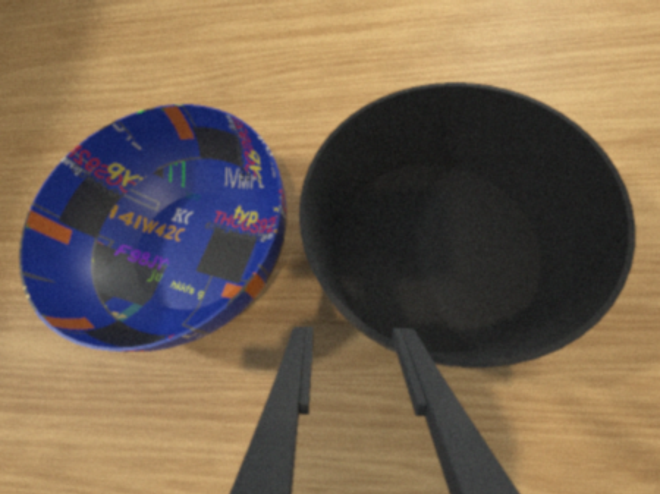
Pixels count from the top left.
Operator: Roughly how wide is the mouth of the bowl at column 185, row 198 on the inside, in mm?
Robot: 157
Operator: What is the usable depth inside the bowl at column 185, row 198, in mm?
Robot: 56
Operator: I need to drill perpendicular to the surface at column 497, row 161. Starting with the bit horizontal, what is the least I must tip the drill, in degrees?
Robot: 11
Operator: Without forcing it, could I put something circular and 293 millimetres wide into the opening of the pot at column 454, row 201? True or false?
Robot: false
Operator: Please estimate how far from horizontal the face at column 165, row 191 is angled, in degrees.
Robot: 36
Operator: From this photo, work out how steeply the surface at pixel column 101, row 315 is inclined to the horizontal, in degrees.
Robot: 57
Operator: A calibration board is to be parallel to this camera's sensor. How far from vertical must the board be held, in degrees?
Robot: 67
